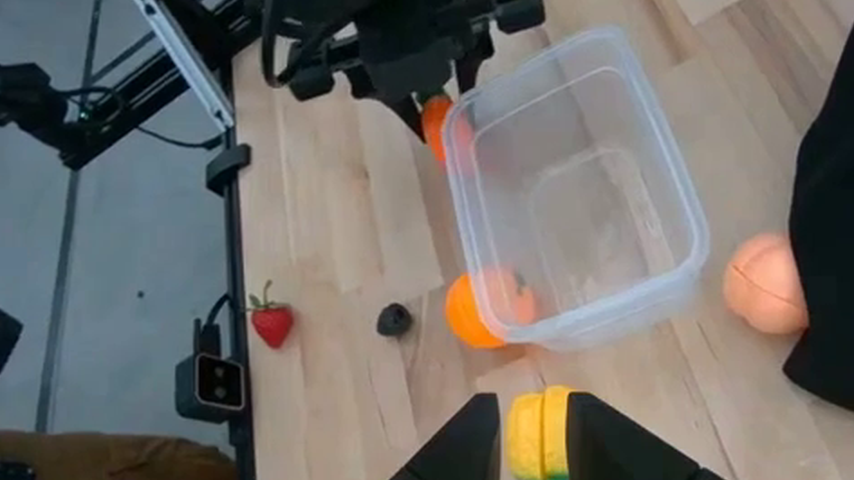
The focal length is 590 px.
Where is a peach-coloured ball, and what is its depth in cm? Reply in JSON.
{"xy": [764, 284], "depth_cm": 29.1}
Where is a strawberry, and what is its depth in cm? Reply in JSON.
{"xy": [269, 318], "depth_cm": 47.9}
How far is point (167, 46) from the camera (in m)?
0.616
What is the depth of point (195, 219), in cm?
215.1
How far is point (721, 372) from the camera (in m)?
0.328
